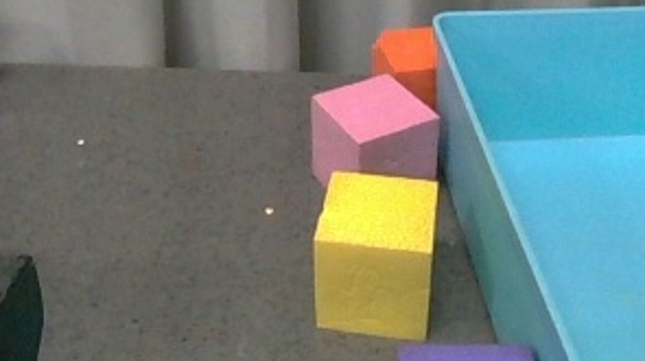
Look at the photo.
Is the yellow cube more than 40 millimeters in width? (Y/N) Y
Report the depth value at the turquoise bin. 599 millimeters
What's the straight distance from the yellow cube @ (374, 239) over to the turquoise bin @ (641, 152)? 262 millimeters
